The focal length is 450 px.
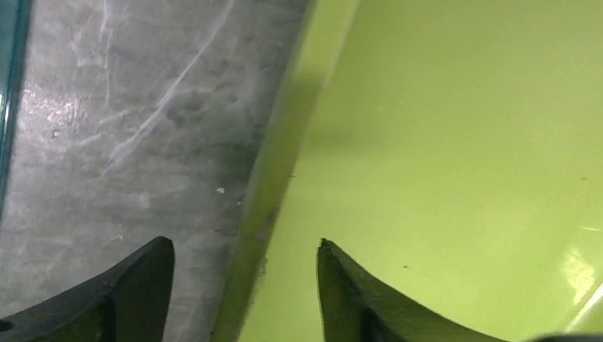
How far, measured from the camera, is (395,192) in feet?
0.741

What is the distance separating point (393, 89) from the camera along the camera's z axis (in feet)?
0.657

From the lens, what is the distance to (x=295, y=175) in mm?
206

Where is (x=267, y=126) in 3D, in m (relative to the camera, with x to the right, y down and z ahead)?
(-0.015, -0.019, 0.192)

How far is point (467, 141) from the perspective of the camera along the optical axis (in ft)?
0.733

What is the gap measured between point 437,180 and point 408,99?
0.048m

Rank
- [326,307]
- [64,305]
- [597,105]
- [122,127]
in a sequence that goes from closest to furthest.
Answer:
1. [64,305]
2. [326,307]
3. [122,127]
4. [597,105]

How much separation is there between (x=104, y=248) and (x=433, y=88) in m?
0.165

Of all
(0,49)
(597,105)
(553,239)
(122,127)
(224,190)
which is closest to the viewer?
(0,49)

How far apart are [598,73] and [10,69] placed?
25.7cm

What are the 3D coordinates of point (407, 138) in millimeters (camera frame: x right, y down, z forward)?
(49, -15, 214)

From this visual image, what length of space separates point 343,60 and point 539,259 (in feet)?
0.596

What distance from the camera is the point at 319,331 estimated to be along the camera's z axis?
254mm

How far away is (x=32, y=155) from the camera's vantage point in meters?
0.169

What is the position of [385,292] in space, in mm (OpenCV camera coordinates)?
(18, 27, 98)

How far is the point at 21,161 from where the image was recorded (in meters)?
0.169

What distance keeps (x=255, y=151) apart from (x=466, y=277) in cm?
15.4

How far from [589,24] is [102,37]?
8.19 inches

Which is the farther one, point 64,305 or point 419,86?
point 419,86

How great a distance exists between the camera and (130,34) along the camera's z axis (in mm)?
161

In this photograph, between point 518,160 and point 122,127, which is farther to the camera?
point 518,160

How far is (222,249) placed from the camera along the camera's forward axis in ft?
0.700
